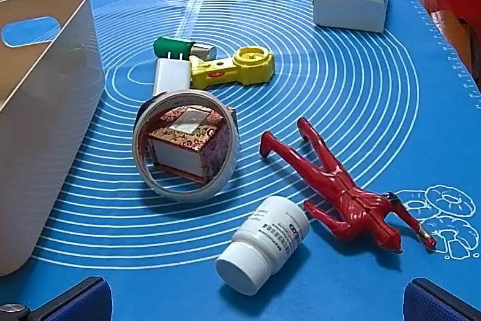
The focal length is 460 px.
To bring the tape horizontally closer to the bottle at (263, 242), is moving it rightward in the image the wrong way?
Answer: no
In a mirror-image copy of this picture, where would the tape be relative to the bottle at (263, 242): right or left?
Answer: right
